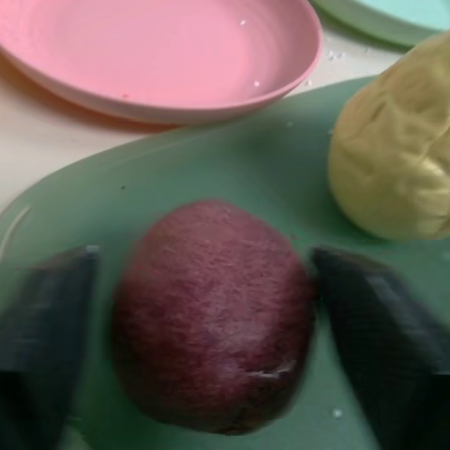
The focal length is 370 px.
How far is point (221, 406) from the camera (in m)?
0.08
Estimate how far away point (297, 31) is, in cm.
23.1
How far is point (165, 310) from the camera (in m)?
0.08
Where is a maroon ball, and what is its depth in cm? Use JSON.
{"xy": [214, 314], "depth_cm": 7.9}
